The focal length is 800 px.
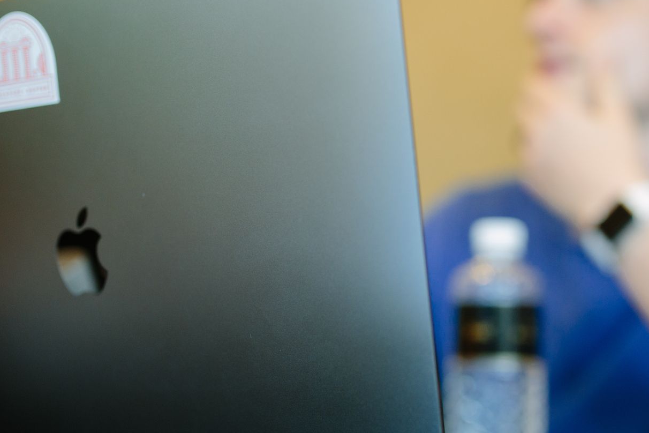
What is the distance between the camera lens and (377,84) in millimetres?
378

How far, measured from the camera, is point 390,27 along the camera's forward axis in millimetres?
375

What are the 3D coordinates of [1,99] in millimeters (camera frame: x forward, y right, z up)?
(541, -210, 76)

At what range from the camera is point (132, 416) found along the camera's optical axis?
0.49 meters

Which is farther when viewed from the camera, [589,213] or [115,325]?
[589,213]

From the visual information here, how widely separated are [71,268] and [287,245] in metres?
0.18

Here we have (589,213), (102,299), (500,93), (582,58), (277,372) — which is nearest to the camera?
(277,372)

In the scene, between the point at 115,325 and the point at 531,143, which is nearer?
the point at 115,325

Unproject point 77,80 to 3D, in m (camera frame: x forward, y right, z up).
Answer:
(0.50, -0.15, 0.08)

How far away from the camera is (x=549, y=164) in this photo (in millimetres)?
1076

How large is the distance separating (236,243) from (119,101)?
119 millimetres

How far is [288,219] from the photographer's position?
1.36ft

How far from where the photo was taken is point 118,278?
49cm

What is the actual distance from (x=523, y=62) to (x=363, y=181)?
1908mm

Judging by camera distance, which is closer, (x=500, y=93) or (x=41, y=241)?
(x=41, y=241)

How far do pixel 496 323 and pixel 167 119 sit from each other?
577 millimetres

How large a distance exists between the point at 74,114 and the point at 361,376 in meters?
0.25

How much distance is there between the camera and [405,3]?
2.19 m

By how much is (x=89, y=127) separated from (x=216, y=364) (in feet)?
0.54

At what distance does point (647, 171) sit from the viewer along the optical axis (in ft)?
3.30

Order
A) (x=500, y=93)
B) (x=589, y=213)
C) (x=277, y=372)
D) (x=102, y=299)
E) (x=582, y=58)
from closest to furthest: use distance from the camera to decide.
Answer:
(x=277, y=372)
(x=102, y=299)
(x=589, y=213)
(x=582, y=58)
(x=500, y=93)

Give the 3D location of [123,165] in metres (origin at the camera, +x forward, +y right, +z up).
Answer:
(0.48, -0.12, 0.03)

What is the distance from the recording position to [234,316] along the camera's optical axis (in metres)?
0.44
